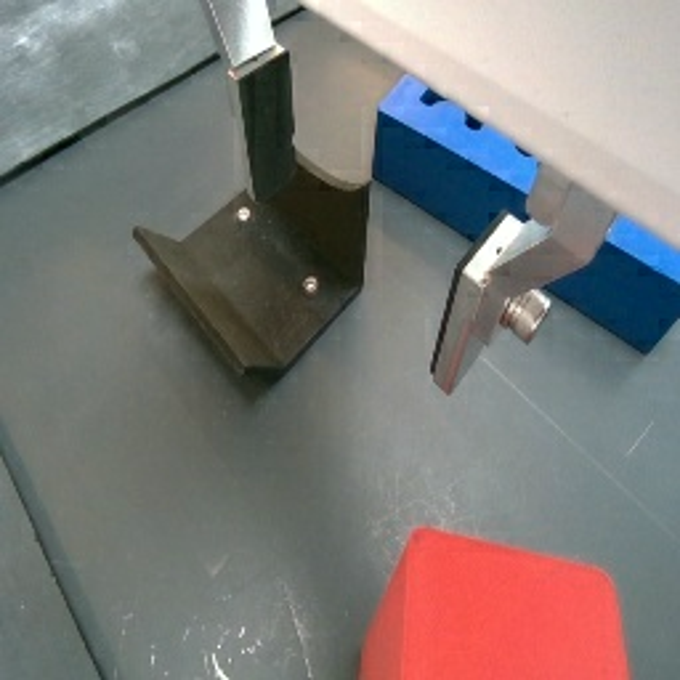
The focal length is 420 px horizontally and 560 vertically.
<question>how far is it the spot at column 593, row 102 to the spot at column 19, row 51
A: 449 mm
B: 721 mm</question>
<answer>A: 449 mm</answer>
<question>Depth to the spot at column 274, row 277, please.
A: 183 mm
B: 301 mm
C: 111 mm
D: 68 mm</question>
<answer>B: 301 mm</answer>
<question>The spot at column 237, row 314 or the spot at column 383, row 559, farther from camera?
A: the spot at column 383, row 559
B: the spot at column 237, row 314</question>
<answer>B: the spot at column 237, row 314</answer>
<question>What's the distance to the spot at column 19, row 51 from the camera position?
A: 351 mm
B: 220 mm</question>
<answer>A: 351 mm</answer>
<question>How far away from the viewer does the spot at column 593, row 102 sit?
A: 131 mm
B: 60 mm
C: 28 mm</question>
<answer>B: 60 mm</answer>
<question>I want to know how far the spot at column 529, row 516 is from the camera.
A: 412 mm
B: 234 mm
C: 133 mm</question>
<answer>B: 234 mm</answer>
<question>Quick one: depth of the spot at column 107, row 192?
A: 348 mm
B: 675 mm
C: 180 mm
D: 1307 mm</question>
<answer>A: 348 mm</answer>
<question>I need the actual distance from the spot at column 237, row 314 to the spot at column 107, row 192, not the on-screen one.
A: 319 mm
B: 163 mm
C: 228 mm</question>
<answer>B: 163 mm</answer>
